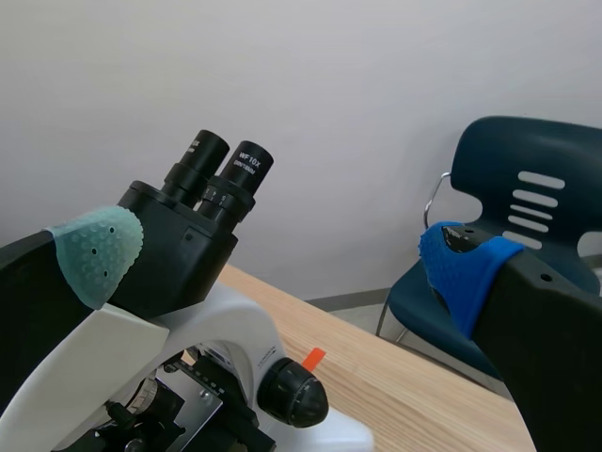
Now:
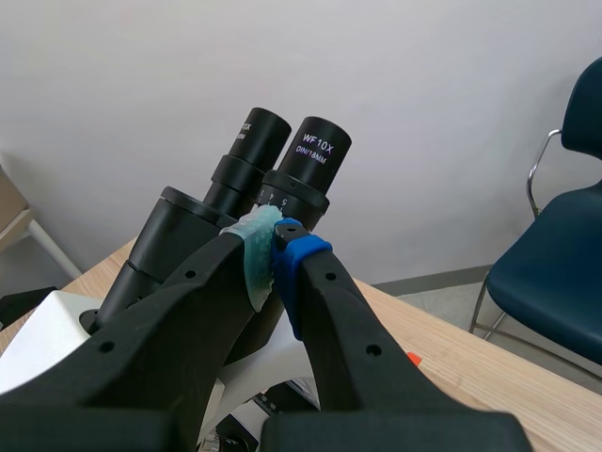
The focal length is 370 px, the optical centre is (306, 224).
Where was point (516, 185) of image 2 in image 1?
[416, 217]
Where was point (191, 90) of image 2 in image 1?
[124, 103]
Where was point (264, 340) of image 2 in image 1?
[203, 296]
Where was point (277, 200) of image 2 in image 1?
[219, 196]
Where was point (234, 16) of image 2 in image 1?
[175, 41]
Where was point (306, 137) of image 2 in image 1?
[241, 155]
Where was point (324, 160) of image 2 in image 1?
[254, 172]
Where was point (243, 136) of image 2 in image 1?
[192, 150]
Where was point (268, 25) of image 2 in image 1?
[207, 54]
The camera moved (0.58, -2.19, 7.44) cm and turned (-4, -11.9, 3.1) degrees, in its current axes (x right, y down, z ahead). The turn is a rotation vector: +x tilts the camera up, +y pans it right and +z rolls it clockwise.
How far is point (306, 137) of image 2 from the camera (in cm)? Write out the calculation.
Match in image 1: (241, 155)
Lens distortion: small
Without the rotation = (241, 155) rotated by (4, 11.9, -3.1) degrees = (314, 131)
Shift in x = 314 - 306 = 8 px, too small to triangulate
Estimated depth ~ 17.7 cm
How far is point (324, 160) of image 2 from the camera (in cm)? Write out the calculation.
Match in image 1: (254, 172)
Lens distortion: small
Without the rotation = (254, 172) rotated by (4, 11.9, -3.1) degrees = (328, 147)
Shift in y = 147 - 160 = -13 px
Pixels from centre = 147 - 224 = -77 px
Depth = (focal length * move down - pixels from centre * move ahead) / shift = (370 * (-2.19) - (-77) * 7.44) / (-13) = (-810.3 - (-572.88)) / (-13) = -237.42 / (-13) = 18.3 cm
